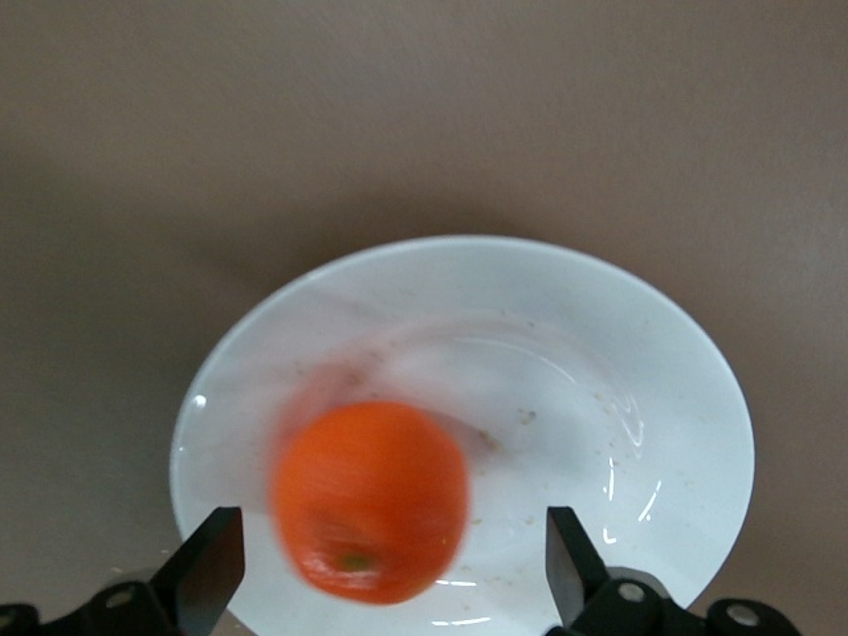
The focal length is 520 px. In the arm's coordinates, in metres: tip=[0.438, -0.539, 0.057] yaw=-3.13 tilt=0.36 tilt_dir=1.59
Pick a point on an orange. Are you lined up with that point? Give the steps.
Orange: at (369, 484)
Spot straight below the gripper: (399, 455)
Offset right in the image ~ -0.011 m
Offset up in the image ~ -0.006 m
Image right, in the arm's axes = (cos(yaw), sin(yaw)) = (cos(-3.13), sin(-3.13)) = (-1.000, -0.012)
Image up, in the arm's axes = (-sin(yaw), cos(yaw)) = (0.012, -1.000)
Move = offset right * image right + offset up * image up = -0.011 * (-1.000, -0.012) + (-0.006) * (0.012, -1.000) = (0.011, 0.006) m
Goal = tip + move = (0.438, -0.539) + (0.011, 0.006) = (0.449, -0.533) m
Distance to move = sqrt(0.011**2 + 0.006**2) = 0.013 m
Lined up (within 0.02 m)? 0.013 < 0.02, so yes
